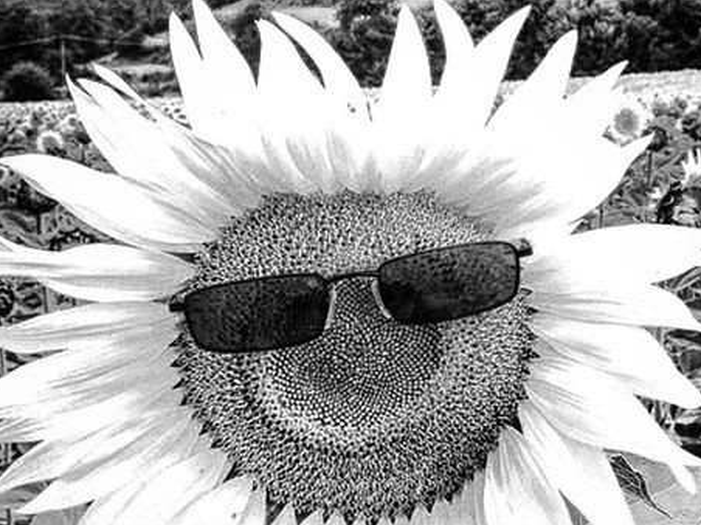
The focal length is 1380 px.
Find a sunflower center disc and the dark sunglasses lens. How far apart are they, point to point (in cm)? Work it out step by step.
Sunflower center disc: pixel (362, 363), depth ≈ 57.0 cm
Dark sunglasses lens: pixel (258, 313), depth ≈ 53.9 cm
Difference across the image ≈ 4.5 cm
Depth difference = 57.0 - 53.9 = 3.1 cm
Distance = sqrt(difference across the image^2 + depth difference^2) = sqrt(4.5^2 + 3.1^2) = 5.5 cm
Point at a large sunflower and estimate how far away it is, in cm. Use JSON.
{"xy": [365, 394], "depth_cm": 57.0}
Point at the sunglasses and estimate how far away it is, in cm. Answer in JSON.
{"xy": [393, 293], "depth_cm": 53.2}
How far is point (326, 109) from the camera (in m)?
0.515
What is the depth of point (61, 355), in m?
0.556
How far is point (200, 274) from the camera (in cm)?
56.1
